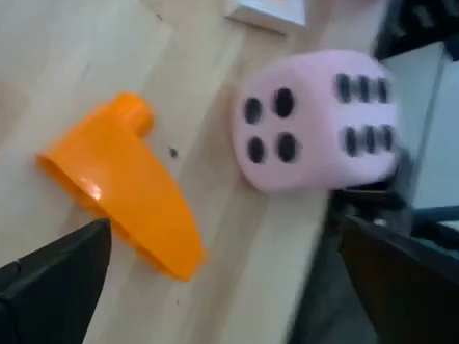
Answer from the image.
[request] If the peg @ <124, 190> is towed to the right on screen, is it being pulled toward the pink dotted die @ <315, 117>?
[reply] yes
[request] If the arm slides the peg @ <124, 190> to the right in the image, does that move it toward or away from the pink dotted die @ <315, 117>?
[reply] toward
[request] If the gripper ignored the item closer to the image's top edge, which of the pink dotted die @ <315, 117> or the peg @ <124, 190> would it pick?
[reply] the peg
